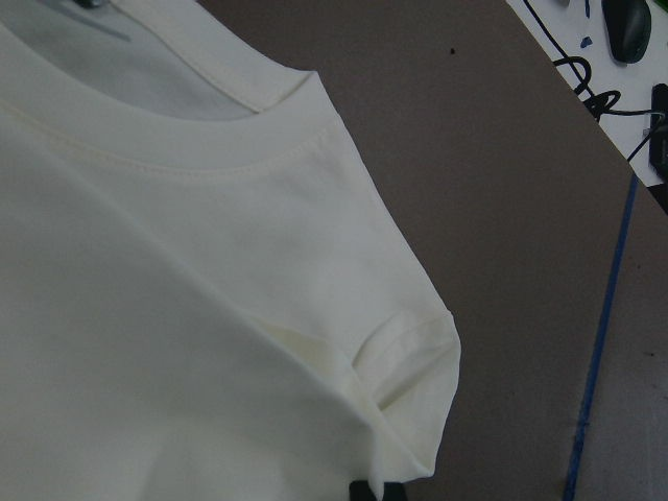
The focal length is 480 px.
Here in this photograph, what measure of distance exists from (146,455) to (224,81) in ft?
0.49

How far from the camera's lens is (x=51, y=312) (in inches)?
6.07

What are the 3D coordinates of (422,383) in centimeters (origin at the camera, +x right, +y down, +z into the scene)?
(4.1, 6.4, 23.0)

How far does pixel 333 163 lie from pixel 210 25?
7.9cm

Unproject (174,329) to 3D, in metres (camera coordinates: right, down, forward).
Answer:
(-0.055, 0.028, 0.166)

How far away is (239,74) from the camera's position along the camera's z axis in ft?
0.69

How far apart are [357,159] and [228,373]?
0.393ft

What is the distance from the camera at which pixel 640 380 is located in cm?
37.7

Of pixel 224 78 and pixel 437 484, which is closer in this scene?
pixel 224 78

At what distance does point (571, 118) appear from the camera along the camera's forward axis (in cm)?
36.8

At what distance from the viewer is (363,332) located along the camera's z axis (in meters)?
0.23

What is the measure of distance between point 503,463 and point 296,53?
0.25 metres

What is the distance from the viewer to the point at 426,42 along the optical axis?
285mm

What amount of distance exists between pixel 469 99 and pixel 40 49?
0.23 metres

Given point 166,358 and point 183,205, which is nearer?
point 166,358

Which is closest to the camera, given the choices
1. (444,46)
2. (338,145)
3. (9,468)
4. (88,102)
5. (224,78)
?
(9,468)

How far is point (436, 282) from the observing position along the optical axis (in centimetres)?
26.4

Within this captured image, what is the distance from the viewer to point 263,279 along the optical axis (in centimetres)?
20.4

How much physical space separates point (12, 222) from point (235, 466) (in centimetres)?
11.0

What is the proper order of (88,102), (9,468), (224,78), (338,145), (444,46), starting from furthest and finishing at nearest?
(444,46), (338,145), (224,78), (88,102), (9,468)

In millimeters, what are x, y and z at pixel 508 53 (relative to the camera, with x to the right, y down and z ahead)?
(119, -135, 332)

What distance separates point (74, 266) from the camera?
0.16 m

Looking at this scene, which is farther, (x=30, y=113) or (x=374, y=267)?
(x=374, y=267)
